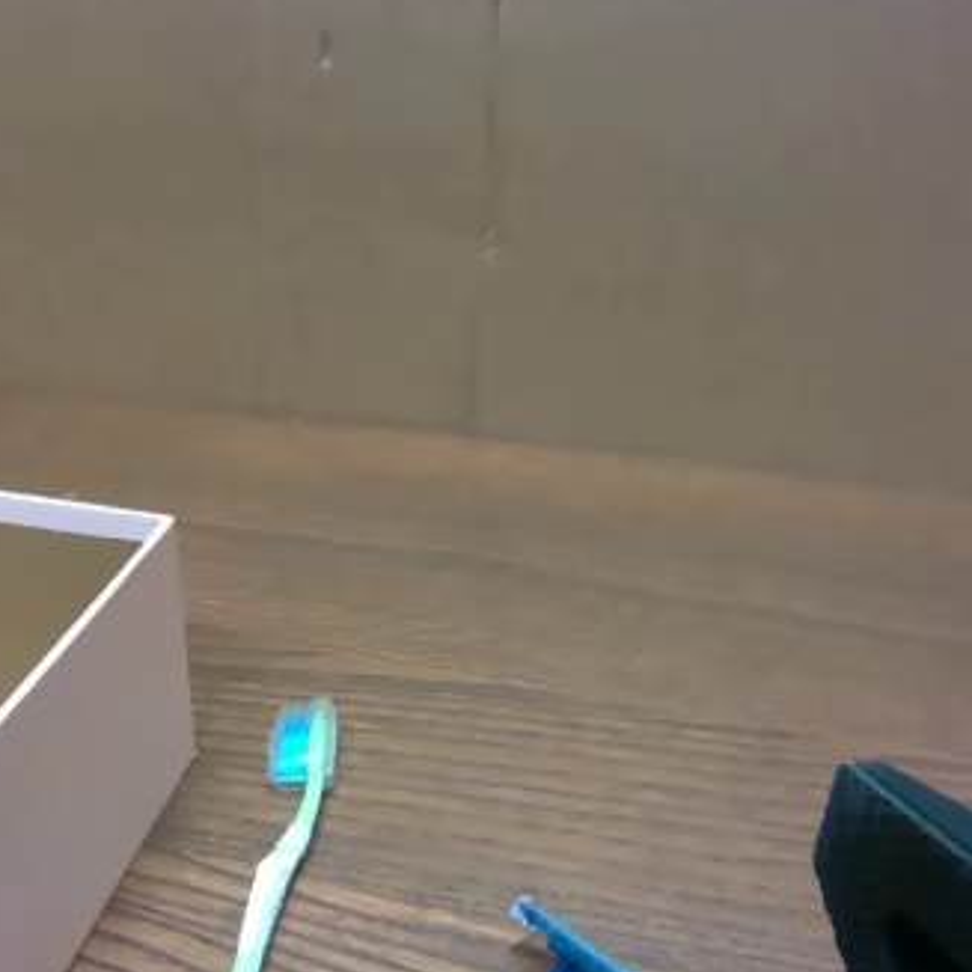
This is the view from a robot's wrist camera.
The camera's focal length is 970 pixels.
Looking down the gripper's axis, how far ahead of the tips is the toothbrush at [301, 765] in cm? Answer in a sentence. The fingertips would draw level with the toothbrush at [301, 765] after a forward move of 20.9 cm.
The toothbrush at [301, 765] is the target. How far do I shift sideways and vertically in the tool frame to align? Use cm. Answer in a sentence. The alignment correction needed for the toothbrush at [301, 765] in the gripper frame is 1.9 cm left and 18.0 cm down.
